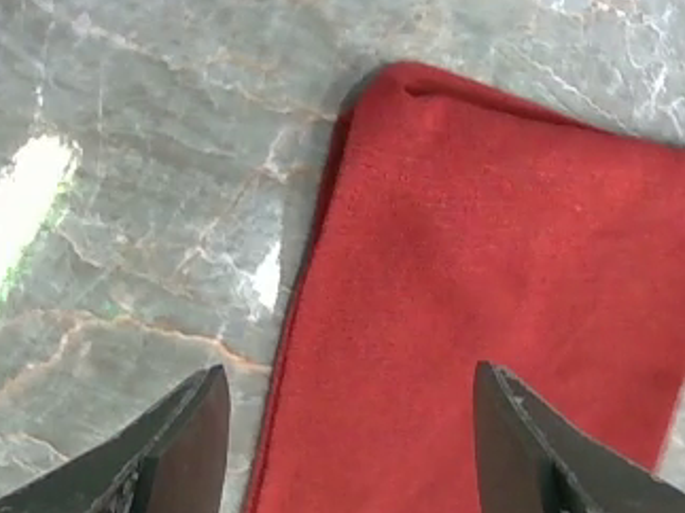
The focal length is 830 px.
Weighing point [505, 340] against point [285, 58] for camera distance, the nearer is point [285, 58].
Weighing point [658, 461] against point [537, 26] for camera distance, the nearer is point [537, 26].
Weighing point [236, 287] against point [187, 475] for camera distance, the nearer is point [187, 475].
